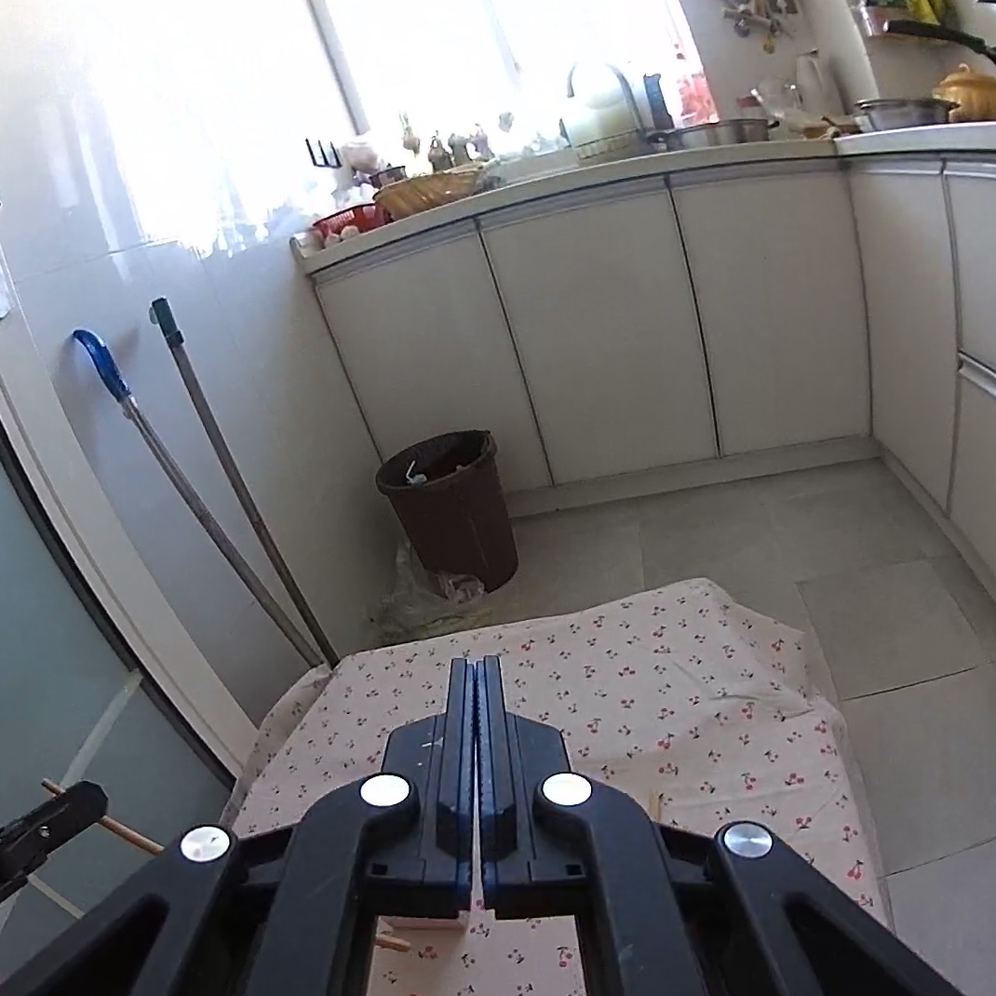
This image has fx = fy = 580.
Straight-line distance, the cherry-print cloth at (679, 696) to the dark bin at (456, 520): 676 mm.
